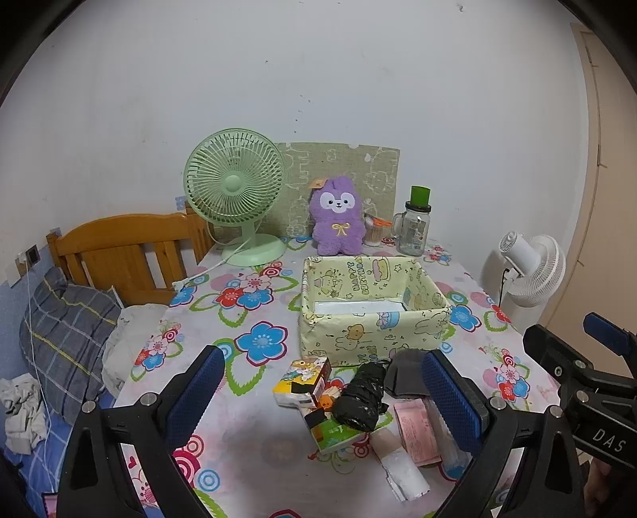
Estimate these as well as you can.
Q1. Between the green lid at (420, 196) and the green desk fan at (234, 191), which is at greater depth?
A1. green lid

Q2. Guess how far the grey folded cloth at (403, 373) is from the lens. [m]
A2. 0.277

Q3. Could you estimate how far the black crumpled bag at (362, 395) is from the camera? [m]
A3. 0.239

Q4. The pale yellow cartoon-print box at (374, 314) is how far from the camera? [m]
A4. 0.281

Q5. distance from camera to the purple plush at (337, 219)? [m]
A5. 0.600

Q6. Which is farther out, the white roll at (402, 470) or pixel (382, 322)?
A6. pixel (382, 322)

